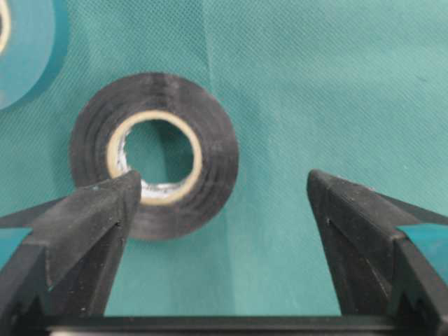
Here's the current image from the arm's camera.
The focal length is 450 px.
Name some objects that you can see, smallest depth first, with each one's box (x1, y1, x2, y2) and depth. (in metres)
blue tape roll: [0, 0, 68, 110]; 0.172 m
black tape roll: [70, 73, 239, 240]; 0.179 m

